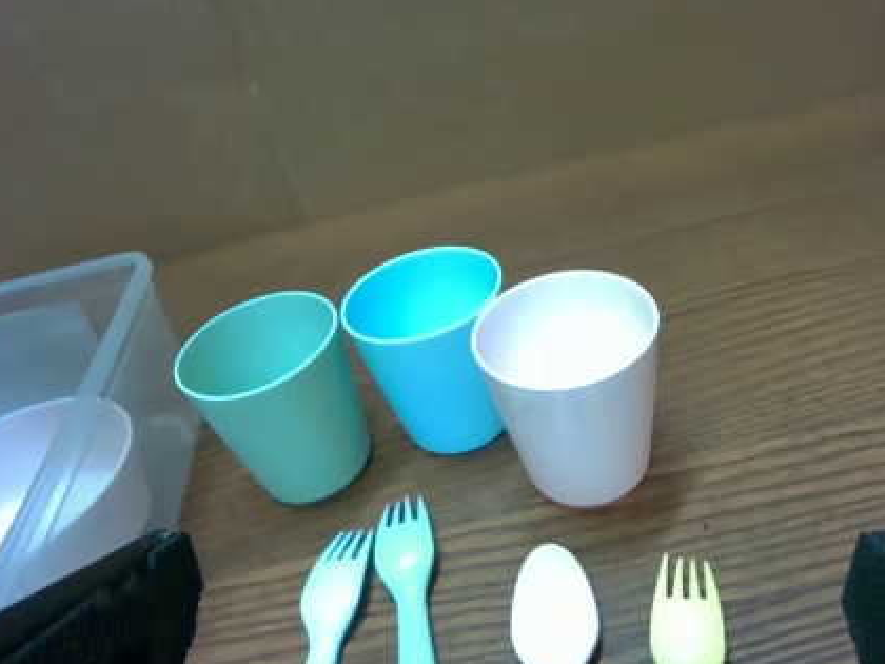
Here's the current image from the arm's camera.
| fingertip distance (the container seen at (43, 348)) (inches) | 15.4 |
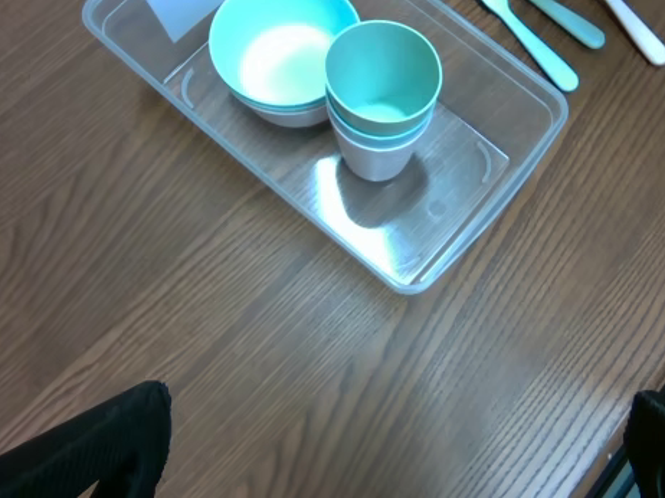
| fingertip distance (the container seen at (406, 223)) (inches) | 12.3 |
